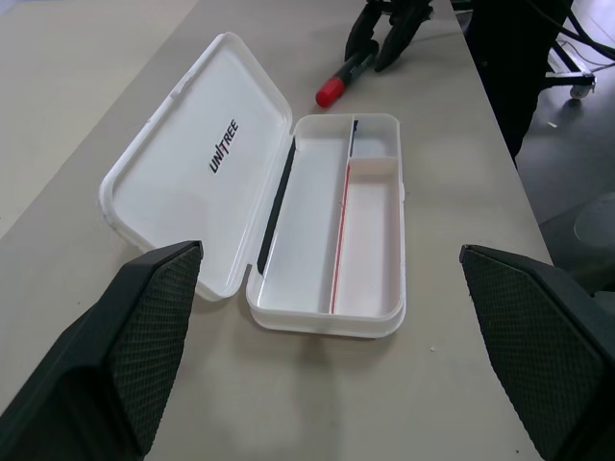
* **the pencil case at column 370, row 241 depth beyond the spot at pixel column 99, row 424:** 0.191 m
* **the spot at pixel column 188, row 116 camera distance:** 0.237 m
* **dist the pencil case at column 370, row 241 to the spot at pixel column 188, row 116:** 0.141 m
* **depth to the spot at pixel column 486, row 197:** 0.269 m
